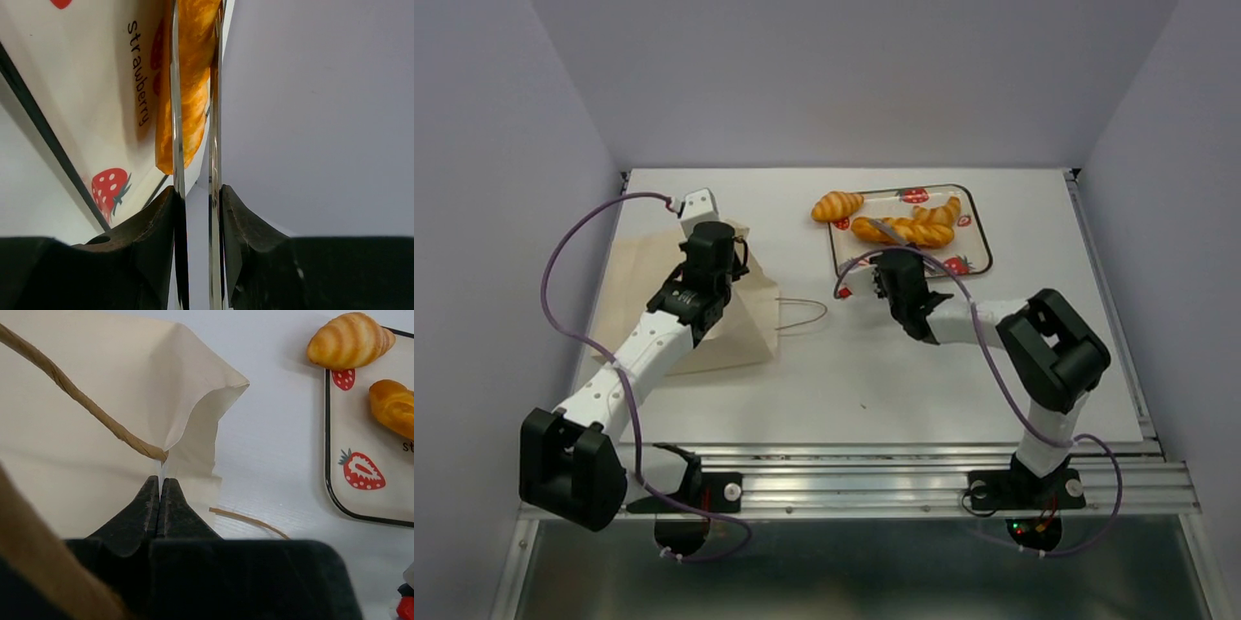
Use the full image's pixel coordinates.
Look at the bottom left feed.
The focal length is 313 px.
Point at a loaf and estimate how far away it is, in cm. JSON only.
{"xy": [400, 409], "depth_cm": 34.7}
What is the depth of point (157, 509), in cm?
10.4
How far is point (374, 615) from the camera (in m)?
0.344
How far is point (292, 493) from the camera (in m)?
0.357
